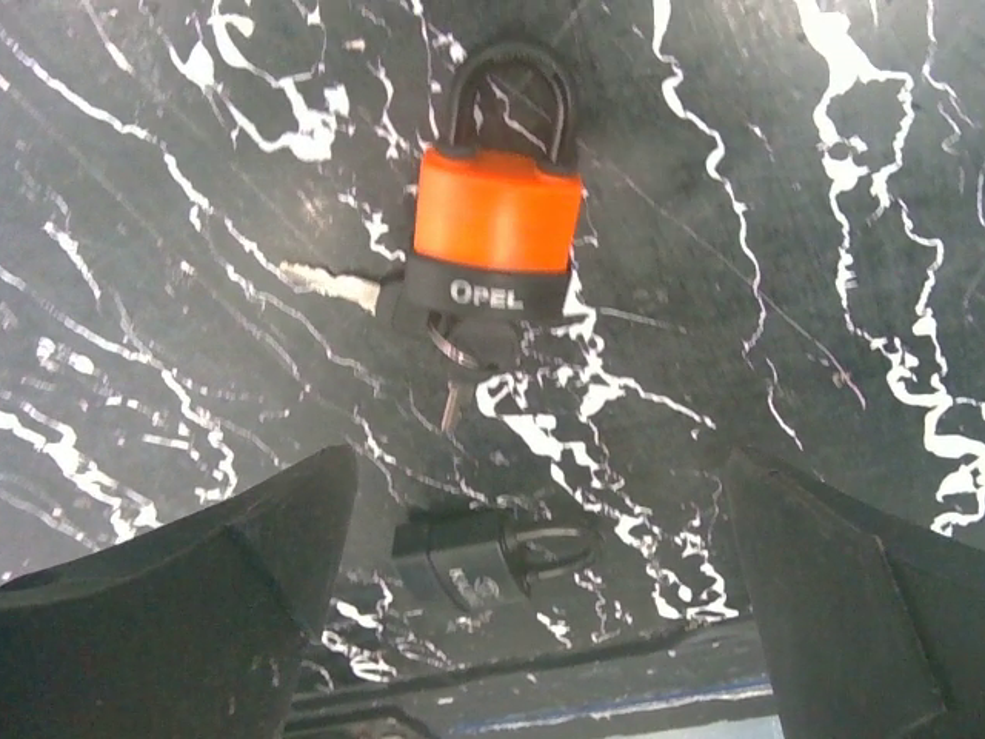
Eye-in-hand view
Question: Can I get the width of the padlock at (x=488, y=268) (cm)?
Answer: ~4.1 cm

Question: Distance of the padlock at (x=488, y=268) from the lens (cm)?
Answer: ~17.9 cm

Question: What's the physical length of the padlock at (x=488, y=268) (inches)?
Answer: ~2.8 in

